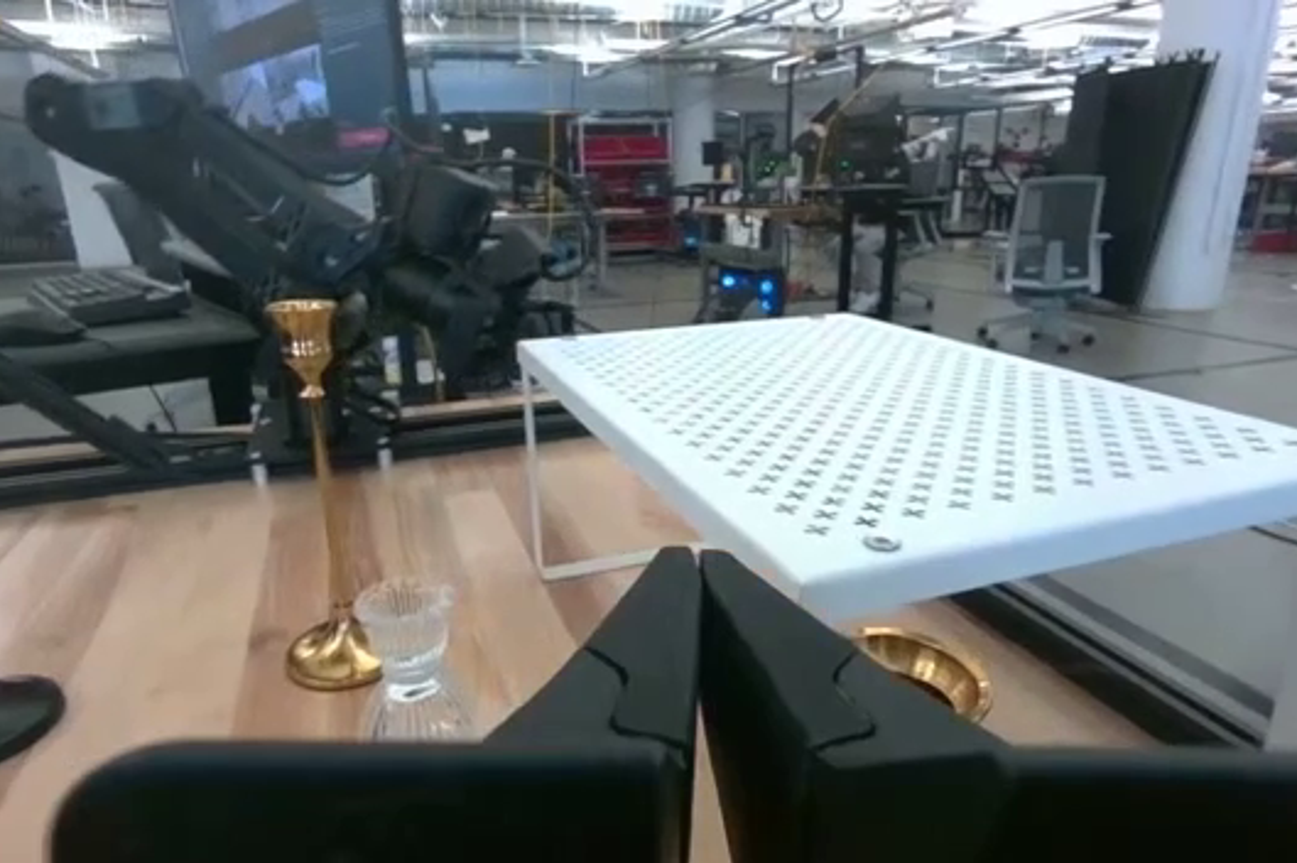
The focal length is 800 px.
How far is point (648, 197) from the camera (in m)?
4.436
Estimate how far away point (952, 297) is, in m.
4.761
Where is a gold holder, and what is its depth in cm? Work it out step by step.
Location: (334, 663)
Edges: (312, 301), (335, 690)
Size in the image = √((335 - 312)² + (690 - 301)²) = 390 px
True size ≈ 19.5 cm
Depth = focal length · true size / size in the image = 800 · 19.5 / 390 = 40.0 cm
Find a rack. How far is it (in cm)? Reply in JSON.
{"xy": [623, 143], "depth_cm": 432.3}
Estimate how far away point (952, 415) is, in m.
0.313
